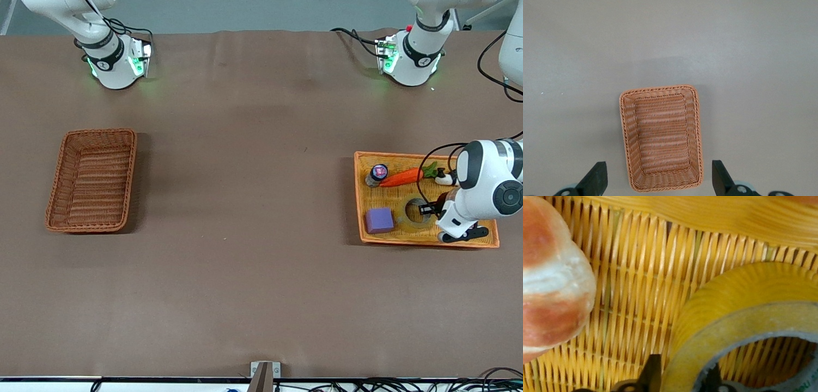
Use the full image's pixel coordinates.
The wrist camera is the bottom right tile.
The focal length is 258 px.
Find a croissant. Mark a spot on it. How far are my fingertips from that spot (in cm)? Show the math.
Where the fingertips would meet: pixel (681, 379), depth ≈ 16.4 cm
Croissant: pixel (526, 287), depth ≈ 10.6 cm
Ahead = object depth − fingertip depth = 10.6 − 16.4 = -5.8 cm
Right of the fingertips ≈ -6.1 cm
Down from the fingertips ≈ -6.1 cm
Distance = √(ahead² + right² + down²) = √((-5.8)² + (-6.1)² + (-6.1)²) = 10.4 cm
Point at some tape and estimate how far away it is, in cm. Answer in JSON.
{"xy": [781, 345], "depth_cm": 17.3}
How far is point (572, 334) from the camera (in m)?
0.13
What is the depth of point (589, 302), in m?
0.13
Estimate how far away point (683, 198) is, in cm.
10.4
